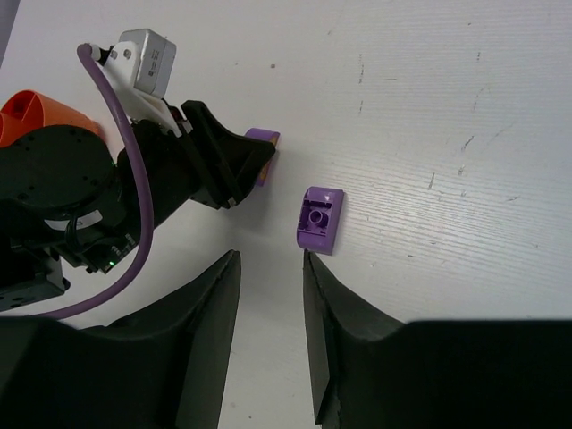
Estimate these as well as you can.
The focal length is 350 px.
Input: How far away does the spot at column 402, row 262 sit from the point where this was shot? Use a full sentence.
Output: The distance from the camera to the spot at column 402, row 262 comes out to 30.8 cm.
Input: the spot at column 171, row 99 or the spot at column 254, row 349 nearer to camera
Use a full sentence.
Output: Between the spot at column 171, row 99 and the spot at column 254, row 349, the one closer to the camera is the spot at column 254, row 349.
Input: closest to cam between the spot at column 409, row 75 and the spot at column 365, row 356? Use a full sentence.
Output: Between the spot at column 409, row 75 and the spot at column 365, row 356, the lens is nearest to the spot at column 365, row 356.
Input: Between the spot at column 555, row 389 and the spot at column 206, row 263, which is further from where the shot was taken? Use a full sentence.
Output: Of the spot at column 206, row 263 and the spot at column 555, row 389, the one sitting further away is the spot at column 206, row 263.
Input: Estimate the true distance between the spot at column 365, row 356 and the spot at column 409, row 75. Reply in plain English.
Output: Straight-line distance, the spot at column 365, row 356 to the spot at column 409, row 75: 34.3 cm.
Input: Calculate the distance from the spot at column 555, row 389 to the spot at column 254, row 349. Use a full sentence.
Output: In the real scene, the spot at column 555, row 389 and the spot at column 254, row 349 are separated by 35.5 cm, point to point.
Input: How far is it from the spot at column 402, row 262 over to the spot at column 206, row 263? Use a full sentence.
Output: Measured in 3D, the distance from the spot at column 402, row 262 to the spot at column 206, row 263 is 21.9 cm.
